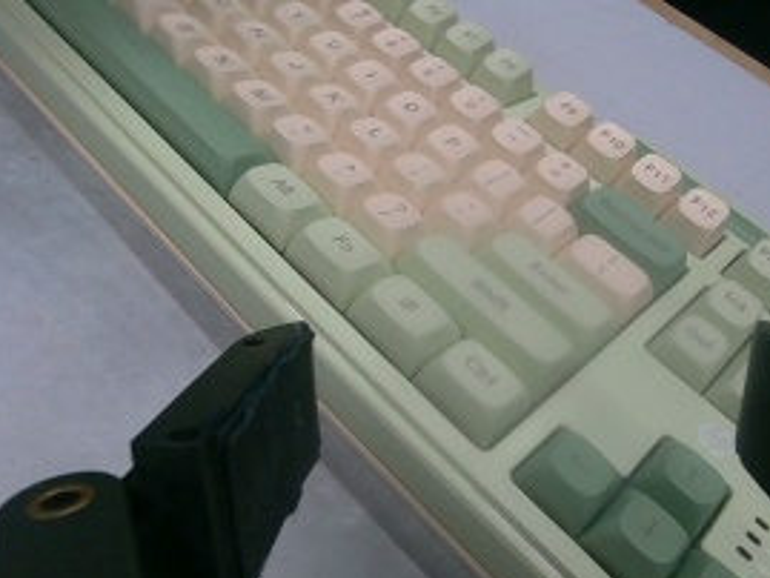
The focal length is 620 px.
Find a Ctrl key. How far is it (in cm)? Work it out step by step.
Position in the image: (465, 379)
Edges: (441, 355), (512, 426)
Span in pixels = sqrt((512 - 441)**2 + (426 - 355)**2) = 100 px
Actual span ~ 2.2 cm
Distance = focal length * actual span / span in pixels = 620 * 2.2 / 100 = 13.6 cm
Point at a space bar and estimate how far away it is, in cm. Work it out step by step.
Position in the image: (167, 95)
Edges: (130, 100), (168, 61)
Span in pixels = sqrt((168 - 130)**2 + (100 - 61)**2) = 54 px
Actual span ~ 1.6 cm
Distance = focal length * actual span / span in pixels = 620 * 1.6 / 54 = 18.4 cm
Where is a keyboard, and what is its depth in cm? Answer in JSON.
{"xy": [407, 198], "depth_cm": 17.3}
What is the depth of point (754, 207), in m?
0.289
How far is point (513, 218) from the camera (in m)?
0.179
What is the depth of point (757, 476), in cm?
9.5
